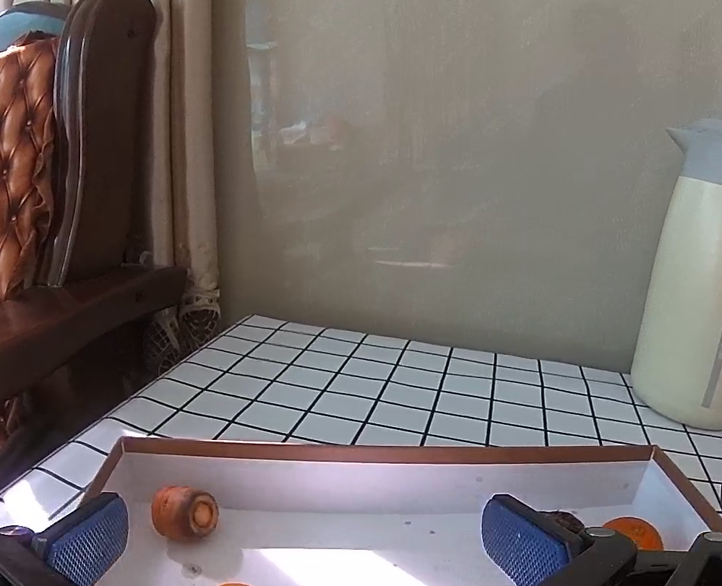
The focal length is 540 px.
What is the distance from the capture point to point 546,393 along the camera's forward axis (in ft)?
1.552

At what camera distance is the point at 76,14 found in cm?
45.9

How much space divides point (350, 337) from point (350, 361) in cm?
6.8

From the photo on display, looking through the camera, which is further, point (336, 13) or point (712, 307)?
point (336, 13)

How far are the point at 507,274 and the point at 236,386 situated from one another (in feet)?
1.016

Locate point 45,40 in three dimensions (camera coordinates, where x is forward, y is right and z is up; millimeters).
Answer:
(481, -336, 296)

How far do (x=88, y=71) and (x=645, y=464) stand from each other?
0.582 m

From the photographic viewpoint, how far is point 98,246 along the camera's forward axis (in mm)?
515

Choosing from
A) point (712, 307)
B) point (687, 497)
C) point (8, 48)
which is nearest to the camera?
point (687, 497)

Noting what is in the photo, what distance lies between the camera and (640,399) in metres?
0.466

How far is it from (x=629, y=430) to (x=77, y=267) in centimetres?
53.6

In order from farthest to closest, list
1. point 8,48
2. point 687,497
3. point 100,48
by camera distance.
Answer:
1. point 8,48
2. point 100,48
3. point 687,497

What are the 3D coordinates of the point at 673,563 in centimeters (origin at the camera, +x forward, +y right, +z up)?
(7.9, 6.0, -4.7)

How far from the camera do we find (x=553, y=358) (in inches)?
22.72

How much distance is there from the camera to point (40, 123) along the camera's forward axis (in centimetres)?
47.1

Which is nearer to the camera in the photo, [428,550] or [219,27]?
[428,550]

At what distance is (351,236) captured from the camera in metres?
0.612

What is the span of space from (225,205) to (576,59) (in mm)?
441

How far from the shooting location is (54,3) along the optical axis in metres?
0.539

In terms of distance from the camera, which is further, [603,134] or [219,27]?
[219,27]

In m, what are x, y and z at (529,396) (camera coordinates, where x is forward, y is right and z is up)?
(0.467, 0.153, -0.089)

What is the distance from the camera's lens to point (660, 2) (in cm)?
45.5

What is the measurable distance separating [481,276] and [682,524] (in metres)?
0.365
